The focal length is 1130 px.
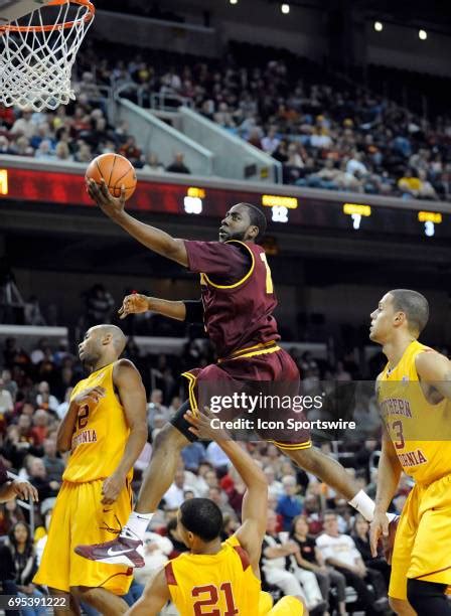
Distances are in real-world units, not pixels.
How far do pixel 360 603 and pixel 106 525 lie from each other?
19.7 feet

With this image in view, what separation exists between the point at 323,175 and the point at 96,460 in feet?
45.8

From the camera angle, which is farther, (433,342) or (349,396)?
(433,342)

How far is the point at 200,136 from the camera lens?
70.7 ft

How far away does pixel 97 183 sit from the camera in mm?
6016

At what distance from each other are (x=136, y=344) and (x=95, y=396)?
11.7 m

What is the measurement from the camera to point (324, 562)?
39.3 ft

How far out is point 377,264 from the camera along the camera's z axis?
2364 cm

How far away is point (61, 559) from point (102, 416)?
0.87 metres

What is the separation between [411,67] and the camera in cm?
3025

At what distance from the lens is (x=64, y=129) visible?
703 inches

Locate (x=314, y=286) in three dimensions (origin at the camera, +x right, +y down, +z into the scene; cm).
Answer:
(198, -48, 2511)

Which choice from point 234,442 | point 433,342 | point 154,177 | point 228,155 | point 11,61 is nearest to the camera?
point 234,442

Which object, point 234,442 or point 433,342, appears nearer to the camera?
point 234,442

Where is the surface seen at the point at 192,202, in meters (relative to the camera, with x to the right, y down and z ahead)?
(-0.51, -1.63, 17.42)

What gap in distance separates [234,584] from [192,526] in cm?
34

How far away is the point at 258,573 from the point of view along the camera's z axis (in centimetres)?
607

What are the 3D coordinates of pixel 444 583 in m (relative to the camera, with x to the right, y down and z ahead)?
(1.07, 1.35, 5.53)

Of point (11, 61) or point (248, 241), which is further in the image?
point (11, 61)

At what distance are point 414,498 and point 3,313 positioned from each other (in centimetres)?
1306

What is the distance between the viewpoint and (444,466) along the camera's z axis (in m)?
5.82

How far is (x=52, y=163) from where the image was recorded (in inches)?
637

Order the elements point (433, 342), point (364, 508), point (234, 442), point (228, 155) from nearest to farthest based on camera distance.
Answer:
1. point (234, 442)
2. point (364, 508)
3. point (228, 155)
4. point (433, 342)
